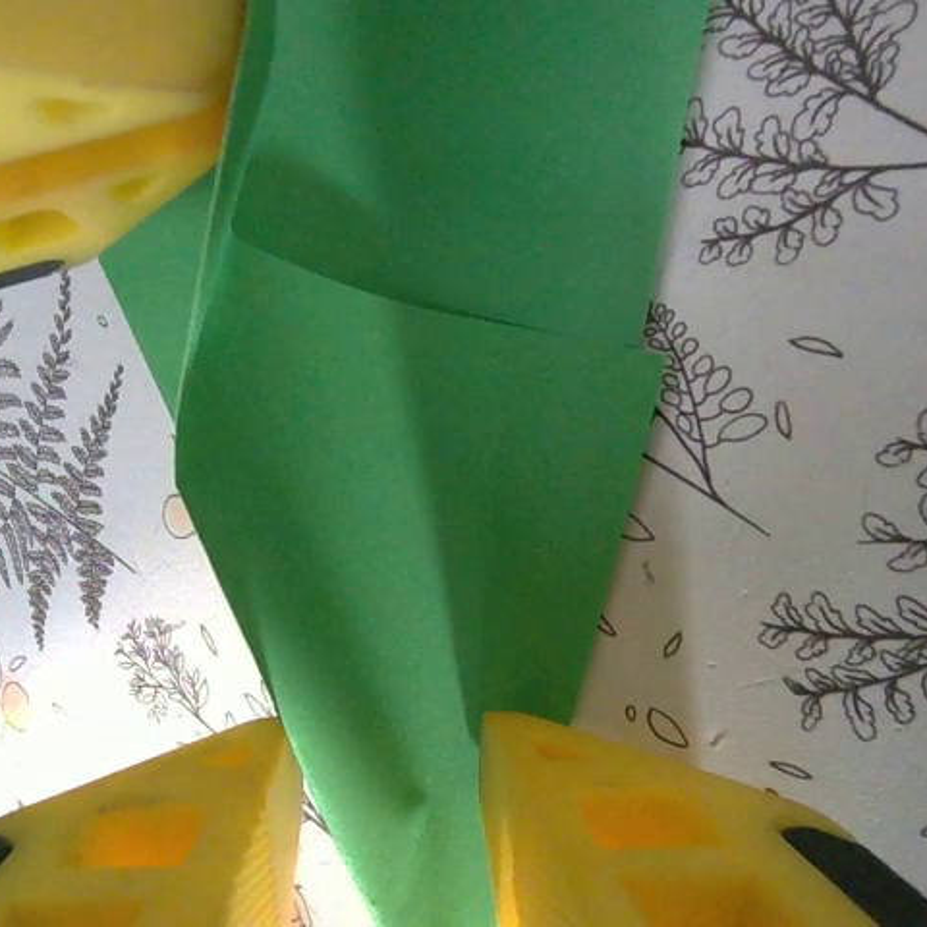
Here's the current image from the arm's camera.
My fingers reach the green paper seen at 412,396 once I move 0.3 cm right, 3.9 cm up and 2.1 cm forward.
